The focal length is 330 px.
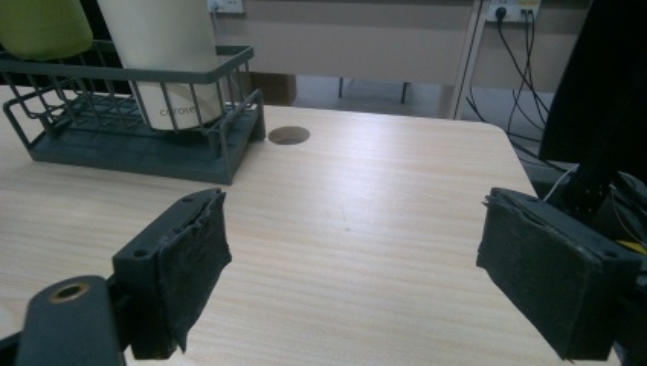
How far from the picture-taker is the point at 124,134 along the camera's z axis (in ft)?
1.139

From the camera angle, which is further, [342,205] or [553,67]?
[553,67]

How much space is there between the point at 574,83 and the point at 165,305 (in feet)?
4.636

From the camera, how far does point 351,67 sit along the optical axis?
1556 mm

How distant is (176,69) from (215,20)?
149.2 centimetres

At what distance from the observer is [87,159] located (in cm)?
33.3

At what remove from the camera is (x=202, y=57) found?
28.3 centimetres

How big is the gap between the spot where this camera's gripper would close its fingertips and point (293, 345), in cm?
11.3

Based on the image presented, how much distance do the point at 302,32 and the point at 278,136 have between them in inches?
50.30

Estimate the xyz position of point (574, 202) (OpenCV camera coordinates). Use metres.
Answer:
(0.929, 0.071, 1.215)

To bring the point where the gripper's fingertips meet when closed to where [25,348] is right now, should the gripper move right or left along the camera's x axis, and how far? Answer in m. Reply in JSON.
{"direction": "left", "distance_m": 0.050}

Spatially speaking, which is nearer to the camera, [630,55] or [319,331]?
[319,331]

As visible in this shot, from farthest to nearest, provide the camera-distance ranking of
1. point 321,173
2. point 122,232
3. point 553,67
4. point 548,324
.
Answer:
point 553,67
point 321,173
point 122,232
point 548,324

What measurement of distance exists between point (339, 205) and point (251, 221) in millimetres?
75

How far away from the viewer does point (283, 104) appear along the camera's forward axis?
211.9cm

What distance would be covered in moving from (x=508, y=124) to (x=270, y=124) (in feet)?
5.555

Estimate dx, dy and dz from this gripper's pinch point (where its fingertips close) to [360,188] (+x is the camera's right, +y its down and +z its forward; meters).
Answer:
(0.026, -0.001, 0.194)

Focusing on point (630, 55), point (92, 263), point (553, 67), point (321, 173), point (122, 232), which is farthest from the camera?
point (553, 67)

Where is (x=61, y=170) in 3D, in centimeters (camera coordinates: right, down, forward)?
(-26.7, -1.3, 33.6)

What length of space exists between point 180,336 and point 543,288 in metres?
0.082

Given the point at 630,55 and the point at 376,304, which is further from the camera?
the point at 630,55

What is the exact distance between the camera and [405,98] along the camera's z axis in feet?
7.242

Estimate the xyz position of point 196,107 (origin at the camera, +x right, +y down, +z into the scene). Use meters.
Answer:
(-0.108, -0.064, 0.283)

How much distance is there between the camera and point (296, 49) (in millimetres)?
1558

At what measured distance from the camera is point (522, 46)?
52.29 inches

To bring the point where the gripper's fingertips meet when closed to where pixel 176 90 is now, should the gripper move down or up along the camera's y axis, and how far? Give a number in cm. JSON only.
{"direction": "up", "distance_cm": 8.5}

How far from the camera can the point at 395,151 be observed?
362mm
